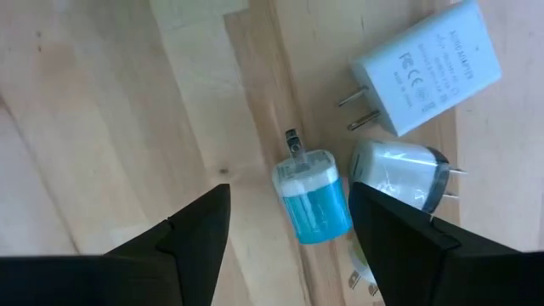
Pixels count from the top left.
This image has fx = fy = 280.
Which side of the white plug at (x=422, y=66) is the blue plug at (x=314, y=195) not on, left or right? right
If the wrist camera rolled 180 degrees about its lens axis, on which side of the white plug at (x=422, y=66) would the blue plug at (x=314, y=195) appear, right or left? right
